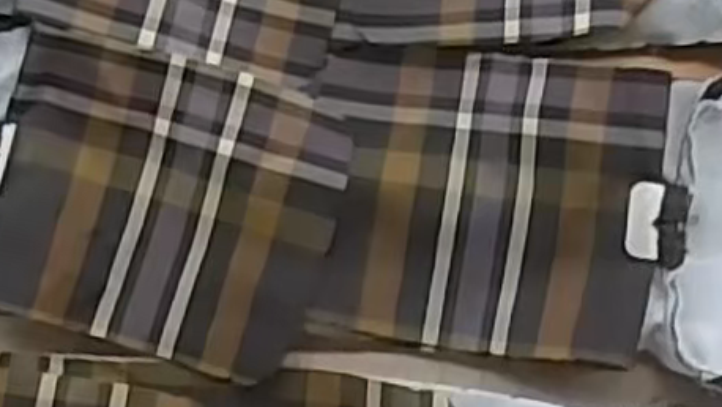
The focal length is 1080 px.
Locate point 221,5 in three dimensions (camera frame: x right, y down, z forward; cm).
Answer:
(-5.7, -8.1, 44.1)

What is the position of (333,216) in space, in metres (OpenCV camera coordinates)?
(-0.011, 0.005, 0.429)

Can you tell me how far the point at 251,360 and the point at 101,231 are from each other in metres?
0.079

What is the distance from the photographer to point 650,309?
1.322ft

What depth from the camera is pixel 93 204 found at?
1.411 ft

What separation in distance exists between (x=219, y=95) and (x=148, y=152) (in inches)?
1.45

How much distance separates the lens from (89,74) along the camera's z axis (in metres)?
0.429

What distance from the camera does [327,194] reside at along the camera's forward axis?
16.88 inches

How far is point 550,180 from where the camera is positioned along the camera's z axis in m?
0.415

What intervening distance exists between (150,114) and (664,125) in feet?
0.657

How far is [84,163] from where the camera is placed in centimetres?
43.2

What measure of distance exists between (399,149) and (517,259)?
2.53 inches

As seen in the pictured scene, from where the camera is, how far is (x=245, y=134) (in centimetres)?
43.2

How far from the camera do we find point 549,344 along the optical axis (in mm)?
404

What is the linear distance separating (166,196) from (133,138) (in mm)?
27

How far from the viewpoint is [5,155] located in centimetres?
42.9

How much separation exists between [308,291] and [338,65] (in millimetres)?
92

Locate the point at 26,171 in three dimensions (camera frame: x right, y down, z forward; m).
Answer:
(-0.132, -0.013, 0.427)
